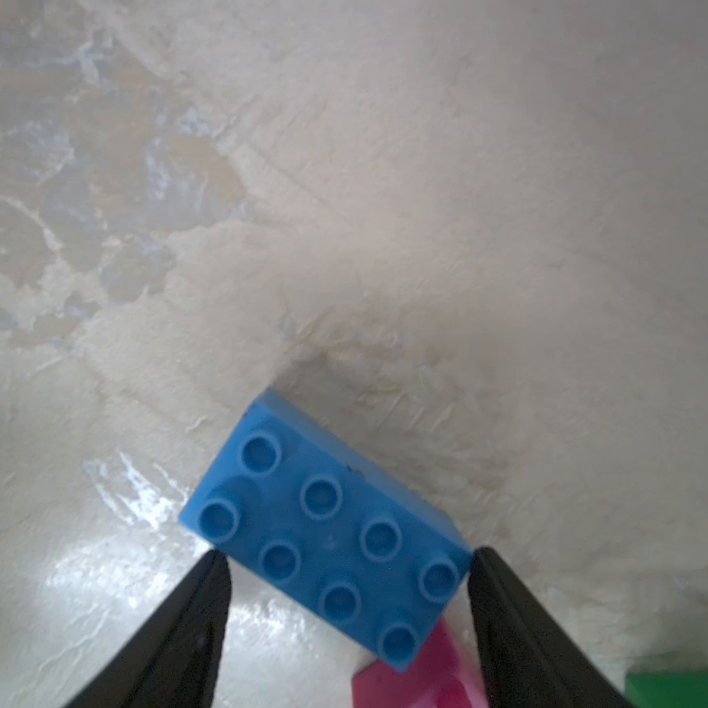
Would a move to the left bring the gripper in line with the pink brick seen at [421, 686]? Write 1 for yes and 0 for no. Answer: 0
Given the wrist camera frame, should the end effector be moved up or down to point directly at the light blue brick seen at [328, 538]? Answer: up
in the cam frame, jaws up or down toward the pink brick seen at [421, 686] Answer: down
